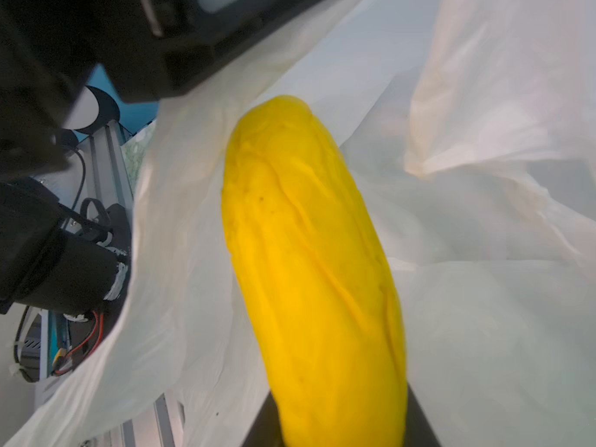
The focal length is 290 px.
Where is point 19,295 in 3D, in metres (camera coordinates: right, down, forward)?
(-0.209, 0.050, 0.246)

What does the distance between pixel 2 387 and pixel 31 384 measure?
0.041m

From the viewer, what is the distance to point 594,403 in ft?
0.456

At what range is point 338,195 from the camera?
72 millimetres

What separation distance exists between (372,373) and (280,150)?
0.173ft

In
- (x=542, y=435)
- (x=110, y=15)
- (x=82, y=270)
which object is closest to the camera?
(x=110, y=15)

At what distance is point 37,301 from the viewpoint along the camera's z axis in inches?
10.30

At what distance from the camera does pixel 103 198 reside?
0.396 m

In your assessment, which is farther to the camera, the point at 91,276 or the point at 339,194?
the point at 91,276

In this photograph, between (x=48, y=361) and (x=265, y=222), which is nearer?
(x=265, y=222)

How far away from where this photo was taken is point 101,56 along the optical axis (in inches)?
2.65

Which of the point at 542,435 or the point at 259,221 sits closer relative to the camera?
the point at 259,221

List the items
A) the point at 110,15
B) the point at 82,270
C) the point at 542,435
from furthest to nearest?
1. the point at 82,270
2. the point at 542,435
3. the point at 110,15

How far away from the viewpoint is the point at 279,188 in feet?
0.236

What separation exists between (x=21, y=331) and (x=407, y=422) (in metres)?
0.429

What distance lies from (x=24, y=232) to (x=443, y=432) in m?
0.302

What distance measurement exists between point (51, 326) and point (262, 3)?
1.263 feet

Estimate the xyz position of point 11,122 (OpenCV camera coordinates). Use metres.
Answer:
(-0.052, -0.018, 0.059)

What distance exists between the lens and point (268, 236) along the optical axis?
2.75 inches

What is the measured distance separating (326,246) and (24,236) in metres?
0.259

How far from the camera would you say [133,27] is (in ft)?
0.205

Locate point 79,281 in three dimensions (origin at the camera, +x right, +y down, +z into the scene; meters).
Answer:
(-0.191, 0.047, 0.281)

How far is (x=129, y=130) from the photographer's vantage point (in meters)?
0.498
